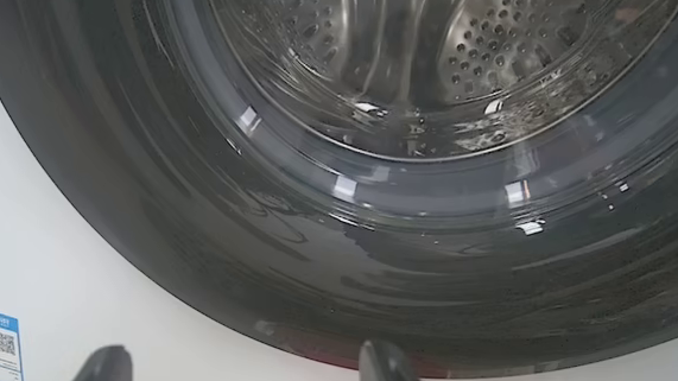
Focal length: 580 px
Between the point at <625, 374> and the point at <153, 131>, the one more in the foreground is the point at <153, 131>.
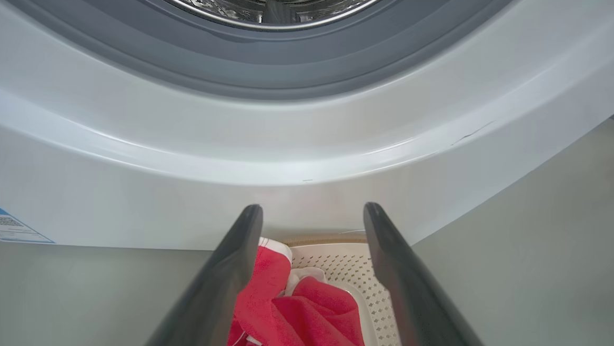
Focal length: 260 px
Between the point at <279, 50> and the clothes at <301, 317>, the one more in the foreground is the point at <279, 50>.
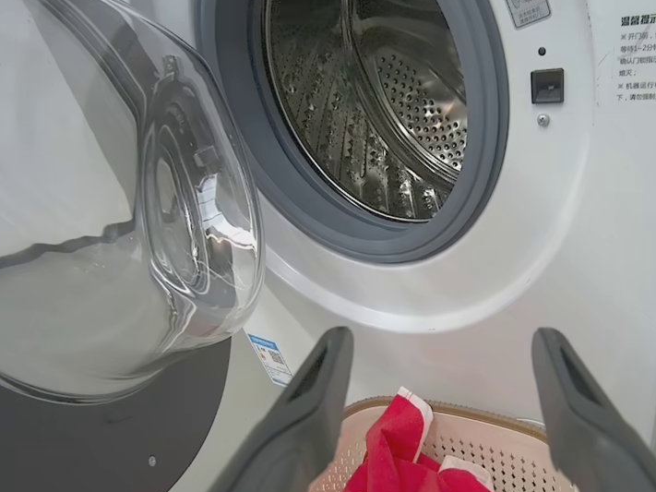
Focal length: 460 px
Between the point at <593, 280> and the point at <471, 444>, the one more in the foreground is the point at <593, 280>.
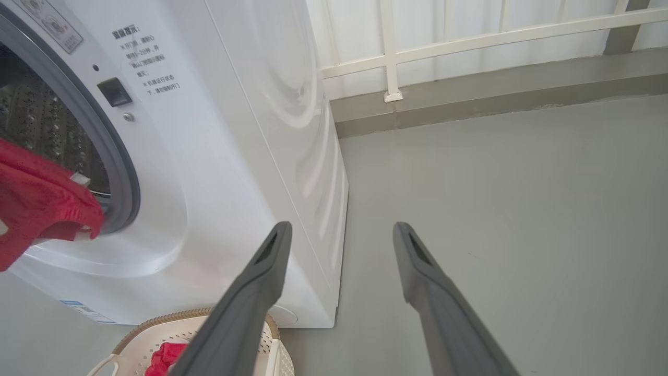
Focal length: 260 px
Between the point at <588, 57> and the point at <371, 310>, the one more in the foreground is the point at <371, 310>.
